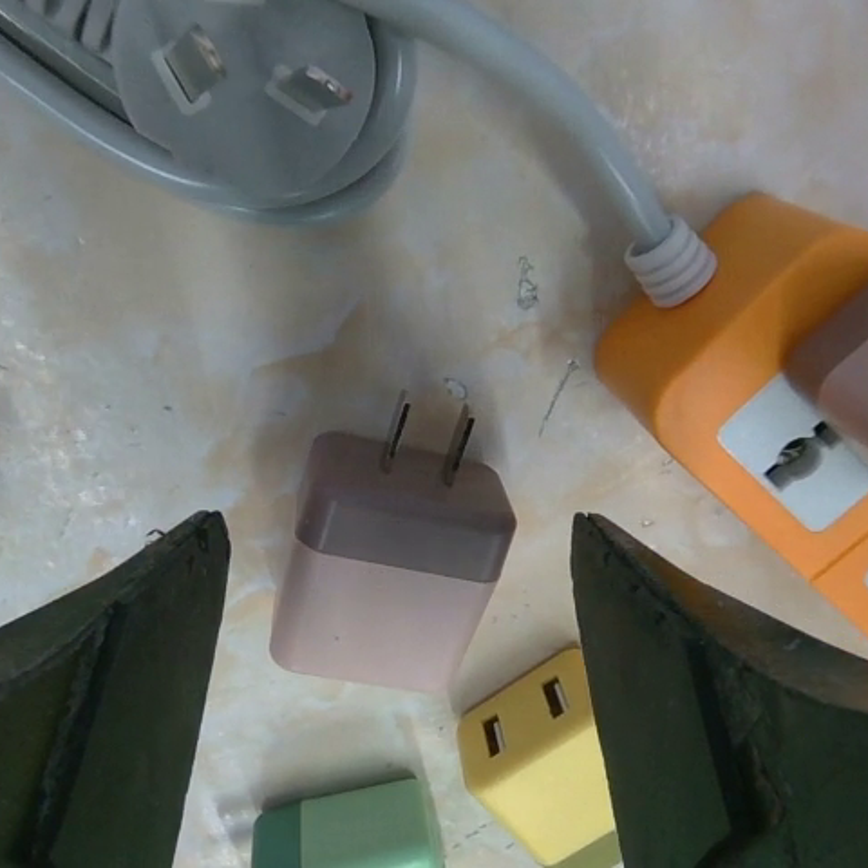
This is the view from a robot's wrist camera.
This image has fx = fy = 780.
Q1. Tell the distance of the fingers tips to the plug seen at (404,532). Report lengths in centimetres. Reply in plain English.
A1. The distance from the fingertips to the plug seen at (404,532) is 0.4 cm.

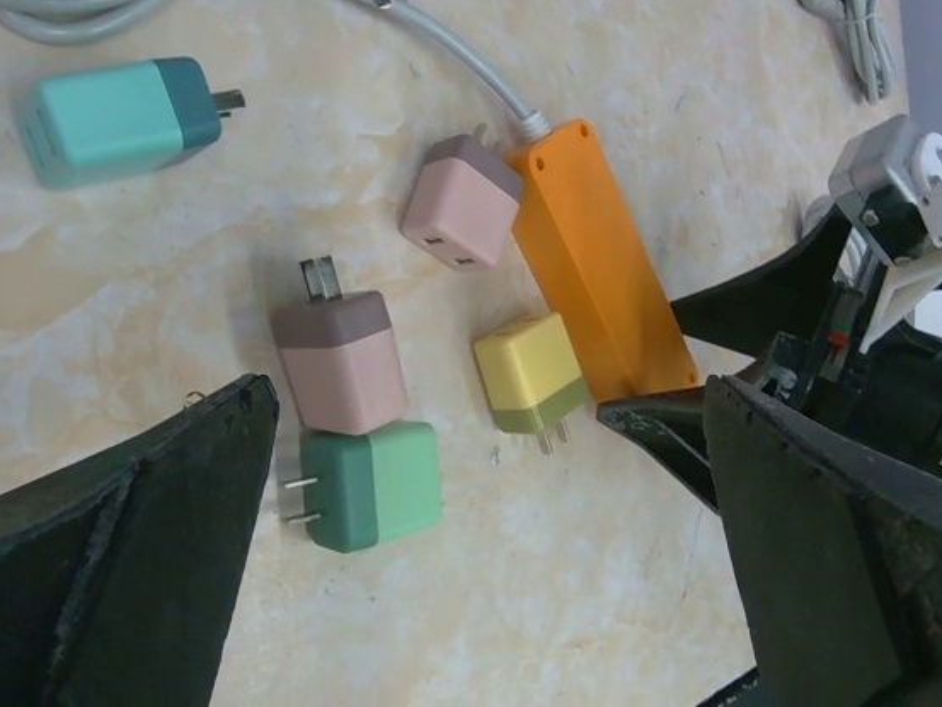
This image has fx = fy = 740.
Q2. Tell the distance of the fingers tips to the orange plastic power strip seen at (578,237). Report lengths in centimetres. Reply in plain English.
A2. The distance from the fingertips to the orange plastic power strip seen at (578,237) is 20.2 cm.

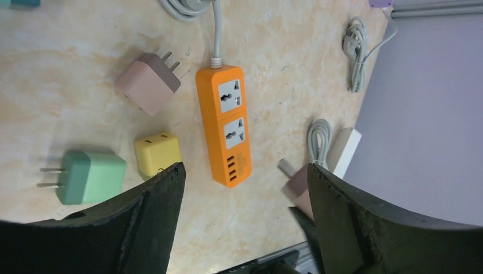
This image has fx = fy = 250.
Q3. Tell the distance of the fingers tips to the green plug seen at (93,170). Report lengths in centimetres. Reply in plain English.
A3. The distance from the fingertips to the green plug seen at (93,170) is 14.0 cm.

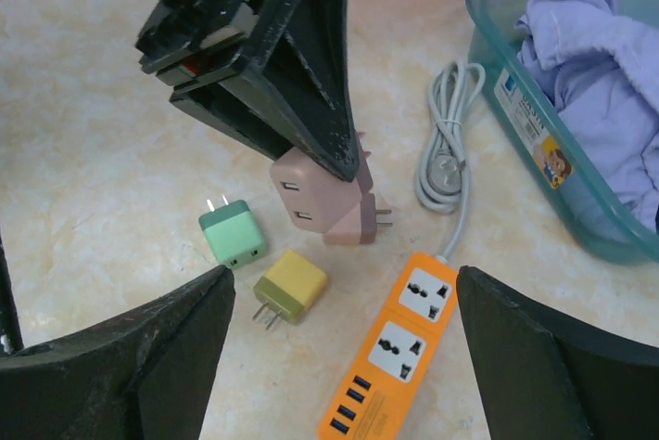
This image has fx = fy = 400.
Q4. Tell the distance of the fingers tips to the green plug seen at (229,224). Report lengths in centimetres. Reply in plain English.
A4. The distance from the fingertips to the green plug seen at (229,224) is 20.1 cm.

